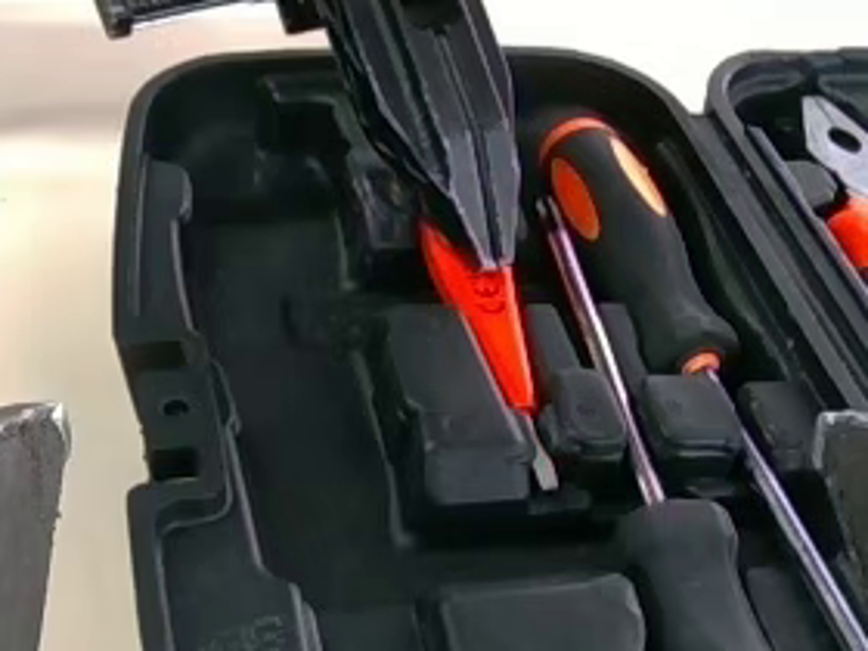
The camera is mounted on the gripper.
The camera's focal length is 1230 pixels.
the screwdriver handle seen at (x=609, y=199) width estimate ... 0.020m
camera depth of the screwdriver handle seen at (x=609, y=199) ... 0.270m
